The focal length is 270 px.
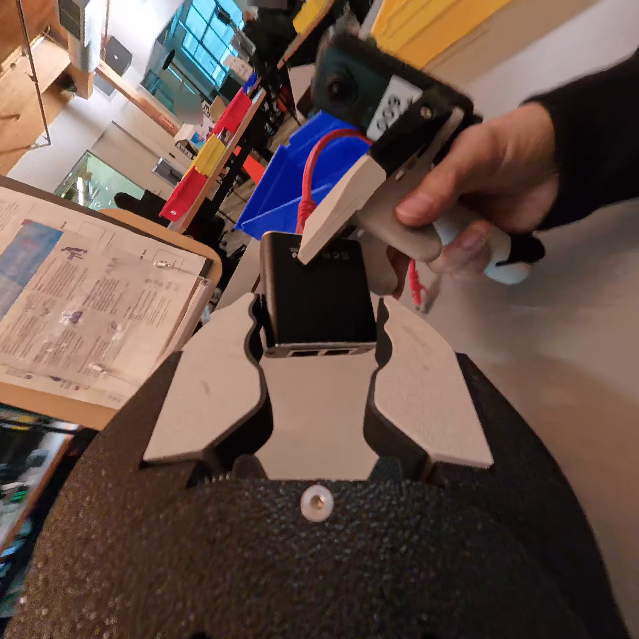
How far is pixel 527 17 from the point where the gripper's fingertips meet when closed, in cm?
53.2

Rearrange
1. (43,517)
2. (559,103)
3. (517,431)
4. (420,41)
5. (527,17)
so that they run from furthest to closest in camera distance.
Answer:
(43,517) > (420,41) > (527,17) > (559,103) > (517,431)

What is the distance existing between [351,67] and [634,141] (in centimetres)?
16.4

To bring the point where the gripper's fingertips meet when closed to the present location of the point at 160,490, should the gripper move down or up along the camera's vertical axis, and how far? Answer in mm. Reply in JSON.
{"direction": "down", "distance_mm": 45}

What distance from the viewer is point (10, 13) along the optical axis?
140.81 inches

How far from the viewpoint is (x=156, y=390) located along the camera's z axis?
0.075 metres

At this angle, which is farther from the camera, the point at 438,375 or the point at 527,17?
the point at 527,17

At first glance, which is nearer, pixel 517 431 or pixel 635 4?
pixel 517 431

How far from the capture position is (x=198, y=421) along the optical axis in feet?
0.221

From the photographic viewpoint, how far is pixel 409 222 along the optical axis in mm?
130

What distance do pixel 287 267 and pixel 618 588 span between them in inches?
8.60

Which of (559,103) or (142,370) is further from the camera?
(142,370)

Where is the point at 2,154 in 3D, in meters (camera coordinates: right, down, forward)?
(-5.434, -2.829, 4.591)

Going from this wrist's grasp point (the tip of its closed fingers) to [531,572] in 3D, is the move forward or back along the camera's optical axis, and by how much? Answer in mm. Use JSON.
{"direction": "back", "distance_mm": 102}

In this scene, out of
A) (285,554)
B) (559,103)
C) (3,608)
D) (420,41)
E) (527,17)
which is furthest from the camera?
(3,608)

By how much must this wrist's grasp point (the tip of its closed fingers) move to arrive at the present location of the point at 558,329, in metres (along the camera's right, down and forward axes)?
(0.167, 0.018, 0.044)

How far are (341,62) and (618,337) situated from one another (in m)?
0.245

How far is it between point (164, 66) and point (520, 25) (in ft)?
23.079

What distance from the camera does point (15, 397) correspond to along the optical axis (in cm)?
37.4

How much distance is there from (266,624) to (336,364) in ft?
0.921

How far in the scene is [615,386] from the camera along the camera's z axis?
157mm

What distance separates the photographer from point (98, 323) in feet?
1.394

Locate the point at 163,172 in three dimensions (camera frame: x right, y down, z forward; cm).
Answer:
(-188.6, -177.4, 323.6)

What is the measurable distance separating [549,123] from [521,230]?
2.21 inches

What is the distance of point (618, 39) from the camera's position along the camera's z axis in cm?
25.5

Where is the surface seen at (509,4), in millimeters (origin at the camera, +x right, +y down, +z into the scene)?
(287, -477, 406)

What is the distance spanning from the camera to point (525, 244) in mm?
176
